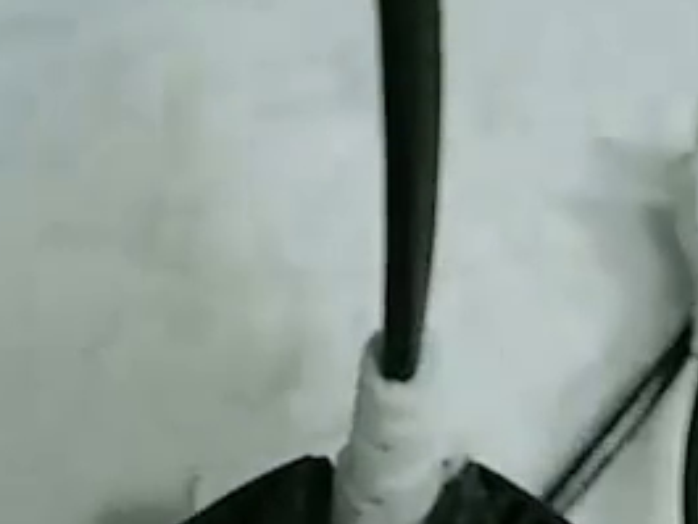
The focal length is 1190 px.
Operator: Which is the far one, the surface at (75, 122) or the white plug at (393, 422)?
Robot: surface at (75, 122)
